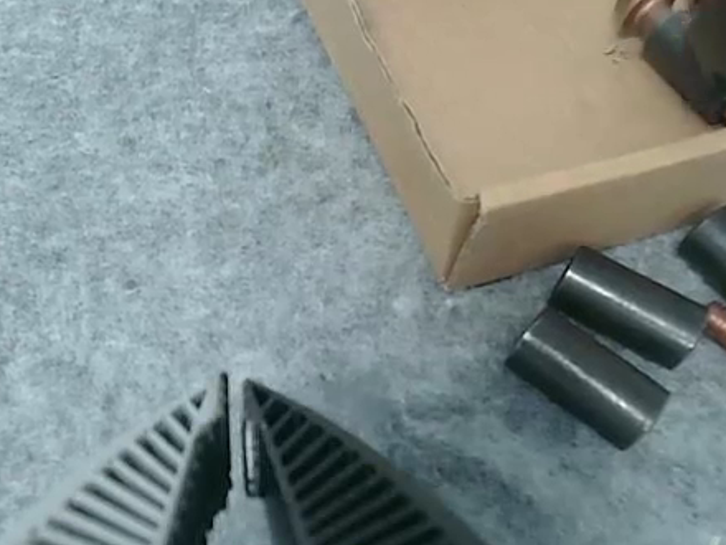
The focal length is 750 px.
In three-dimensional space, how far apart are the loose sleeves at (626, 309) and the grey counter at (33, 174)? Tell me briefly.
Around 166 mm, point to point.
What depth does the camera see the spot at pixel (654, 481) at? Tell me briefly.
183 mm from the camera.
Report the depth value at the spot at pixel (32, 387). Tell me briefly.
About 182 mm from the camera.
